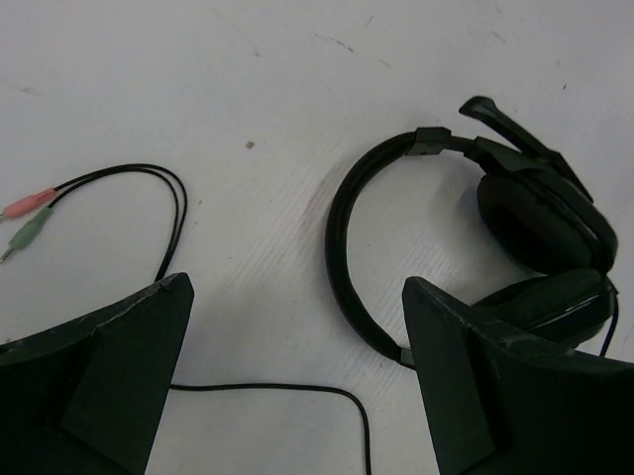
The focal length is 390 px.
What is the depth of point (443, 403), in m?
0.106
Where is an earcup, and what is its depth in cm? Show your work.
Pixel: (533, 223)
Opposite edges: (481, 184), (590, 266)
Size in the image = √((590 - 481)² + (266 - 184)²) = 136 px
Real size ≈ 8.2 cm
Distance = focal length × real size / size in the image = 390 × 8.2 / 136 = 23.5 cm
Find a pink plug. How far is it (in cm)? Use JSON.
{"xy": [25, 205], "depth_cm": 25.6}
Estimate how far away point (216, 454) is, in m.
0.255
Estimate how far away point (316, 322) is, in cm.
27.3
